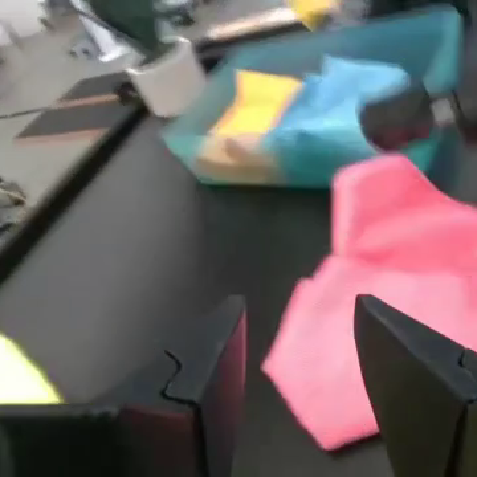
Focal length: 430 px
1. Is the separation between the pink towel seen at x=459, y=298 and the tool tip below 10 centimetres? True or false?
False.
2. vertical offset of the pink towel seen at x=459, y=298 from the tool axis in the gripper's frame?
Down 5.9 centimetres.
